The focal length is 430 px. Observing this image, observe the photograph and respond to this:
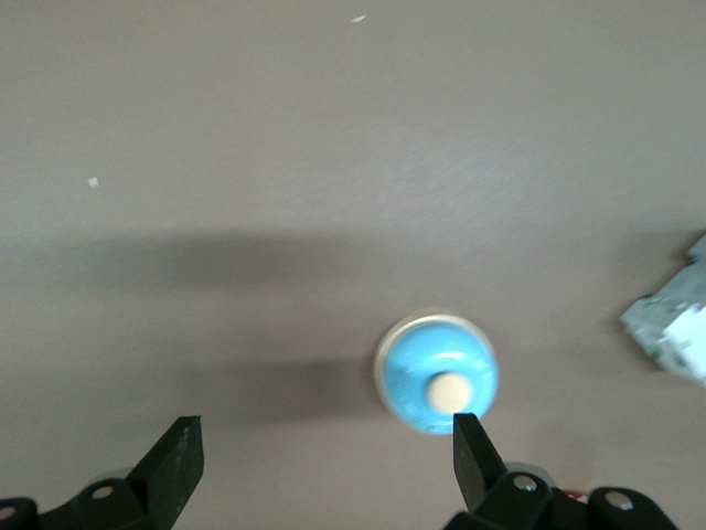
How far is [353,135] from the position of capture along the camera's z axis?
9.11 inches

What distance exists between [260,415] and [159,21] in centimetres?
22.1

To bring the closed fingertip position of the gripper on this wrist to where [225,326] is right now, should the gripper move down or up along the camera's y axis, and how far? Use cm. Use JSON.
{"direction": "up", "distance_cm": 2.6}

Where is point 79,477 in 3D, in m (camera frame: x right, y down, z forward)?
(-0.159, 0.122, 0.244)

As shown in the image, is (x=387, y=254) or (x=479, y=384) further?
(x=387, y=254)

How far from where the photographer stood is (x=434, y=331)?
21.9 centimetres

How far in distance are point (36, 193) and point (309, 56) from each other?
0.541ft

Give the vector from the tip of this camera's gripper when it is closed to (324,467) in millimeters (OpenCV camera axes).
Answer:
(-7, 57, 84)

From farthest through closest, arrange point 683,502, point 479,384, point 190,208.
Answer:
point 683,502 → point 190,208 → point 479,384

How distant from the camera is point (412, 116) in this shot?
9.10 inches

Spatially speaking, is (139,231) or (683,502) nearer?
(139,231)

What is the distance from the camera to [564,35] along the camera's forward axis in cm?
22.9

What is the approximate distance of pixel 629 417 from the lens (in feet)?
0.819

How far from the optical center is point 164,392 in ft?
0.790

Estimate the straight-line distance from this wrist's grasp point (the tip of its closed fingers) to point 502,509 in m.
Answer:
0.083

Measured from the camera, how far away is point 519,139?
234 mm

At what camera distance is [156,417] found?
242 millimetres

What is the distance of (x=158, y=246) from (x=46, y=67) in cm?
10.9

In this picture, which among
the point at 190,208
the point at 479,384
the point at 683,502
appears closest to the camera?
the point at 479,384

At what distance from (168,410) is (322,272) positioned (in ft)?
0.389

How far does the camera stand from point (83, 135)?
0.227 metres

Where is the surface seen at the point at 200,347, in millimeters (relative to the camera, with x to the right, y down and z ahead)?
(-87, 45, 239)

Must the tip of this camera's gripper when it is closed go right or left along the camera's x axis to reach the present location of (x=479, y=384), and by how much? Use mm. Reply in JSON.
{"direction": "right", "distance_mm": 72}

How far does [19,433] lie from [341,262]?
207 millimetres

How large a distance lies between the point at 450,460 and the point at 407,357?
8.3 centimetres

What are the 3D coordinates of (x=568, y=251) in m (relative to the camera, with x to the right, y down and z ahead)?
(0.120, -0.009, 0.240)
